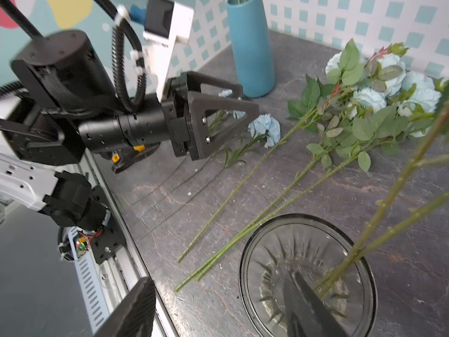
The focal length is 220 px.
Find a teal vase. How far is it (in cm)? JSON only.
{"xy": [247, 14], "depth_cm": 44.3}
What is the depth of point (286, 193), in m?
0.437
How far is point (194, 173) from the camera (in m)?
0.526
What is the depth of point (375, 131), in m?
0.382
